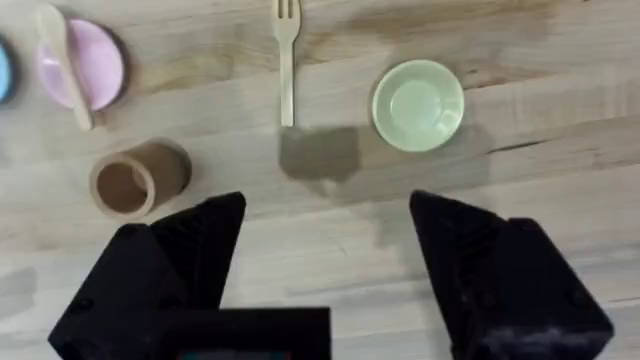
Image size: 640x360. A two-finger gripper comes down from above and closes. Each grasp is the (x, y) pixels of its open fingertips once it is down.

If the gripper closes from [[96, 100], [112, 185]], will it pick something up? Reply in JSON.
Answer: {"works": false, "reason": "finger_hits_object"}

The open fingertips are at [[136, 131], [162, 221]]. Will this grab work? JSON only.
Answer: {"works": true}

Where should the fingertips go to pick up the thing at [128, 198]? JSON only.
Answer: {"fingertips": [[119, 138], [164, 216]]}

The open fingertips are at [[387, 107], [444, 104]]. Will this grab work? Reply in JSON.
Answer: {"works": false, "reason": "too_narrow"}

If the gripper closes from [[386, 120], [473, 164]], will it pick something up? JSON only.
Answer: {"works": false, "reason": "finger_hits_object"}

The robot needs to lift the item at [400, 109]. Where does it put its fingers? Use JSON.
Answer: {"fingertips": [[399, 153], [434, 56]]}

